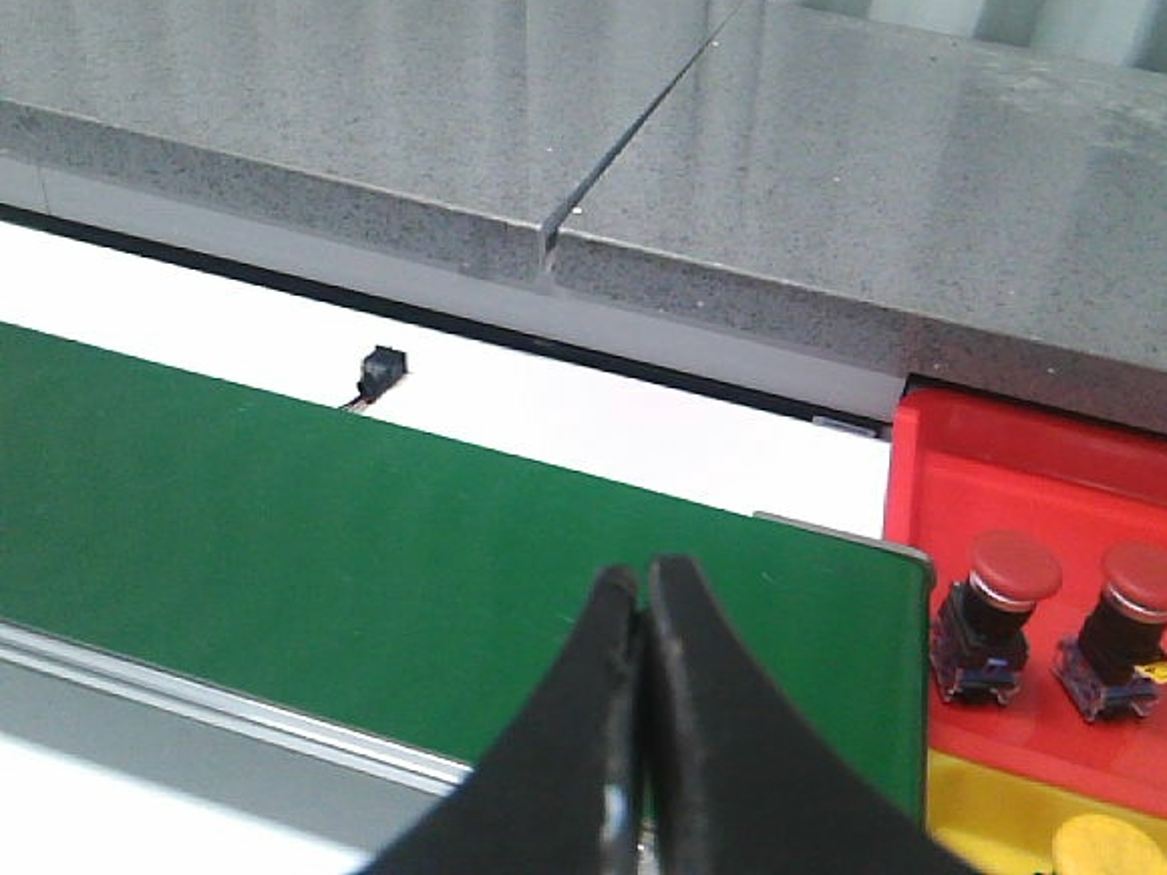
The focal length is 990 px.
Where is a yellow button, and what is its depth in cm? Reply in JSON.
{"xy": [1093, 843], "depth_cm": 31.3}
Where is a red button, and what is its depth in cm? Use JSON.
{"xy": [1141, 572], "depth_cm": 41.4}
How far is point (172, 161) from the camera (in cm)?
62.6
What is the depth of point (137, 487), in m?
0.405
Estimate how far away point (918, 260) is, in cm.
59.9
